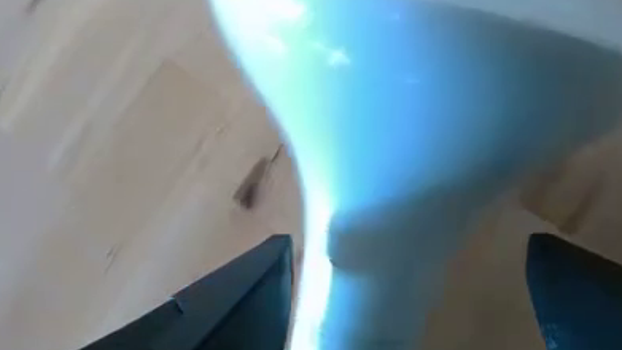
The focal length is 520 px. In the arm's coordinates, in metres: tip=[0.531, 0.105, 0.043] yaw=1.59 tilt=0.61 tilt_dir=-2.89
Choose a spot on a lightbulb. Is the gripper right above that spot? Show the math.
Lightbulb: at (417, 132)
Going straight down, the gripper lands at: (418, 257)
Offset right in the picture ~ 0.003 m
Offset up in the picture ~ 0.018 m
Picture right, in the arm's axes = (cos(yaw), sin(yaw)) = (cos(1.59), sin(1.59)) = (-0.019, 1.000)
Picture up, in the arm's axes = (-sin(yaw), cos(yaw)) = (-1.000, -0.019)
Move = offset right * picture right + offset up * picture up = 0.003 * (-0.019, 1.000) + 0.018 * (-1.000, -0.019) = (-0.018, 0.003) m
New position = tip + move = (0.531, 0.105) + (-0.018, 0.003) = (0.513, 0.108) m
Length of the move = sqrt((-0.018)**2 + 0.003**2) = 0.018 m
Lined up (within 0.02 m)? 0.018 < 0.02, so yes
